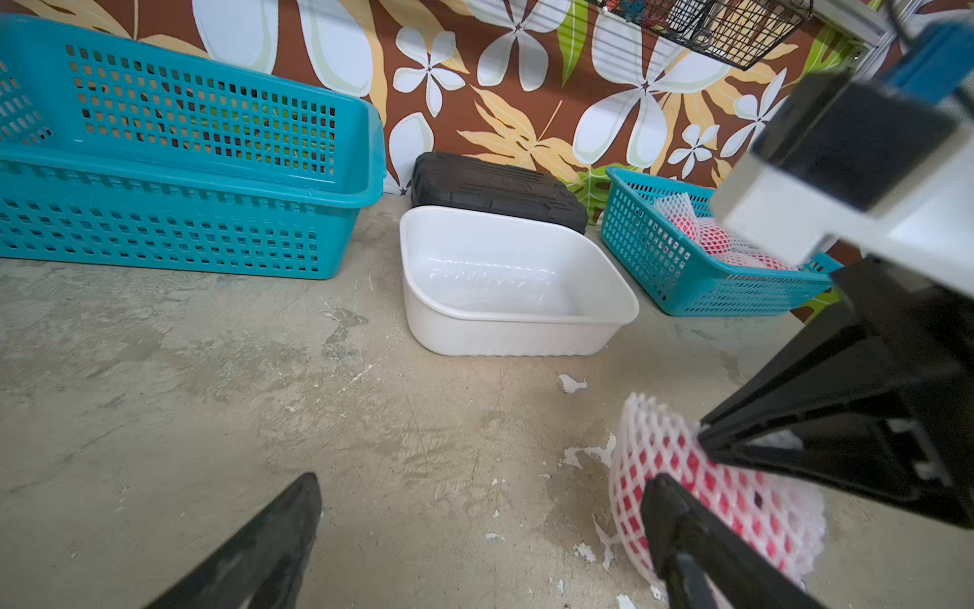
the white rectangular plastic tub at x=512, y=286 approach-axis distance ahead of gripper (cm):
32
end effector advance needed to reach the black case at x=454, y=180 (cm):
39
sideways offset of the white rectangular plastic tub from fingertips (cm; positive means right):
3
hand-cam up/down offset from the gripper's centerline to the black case at x=454, y=180 (cm; positive means down):
-2
the black case at x=454, y=180 left/right from fingers (cm; positive means right):
-4
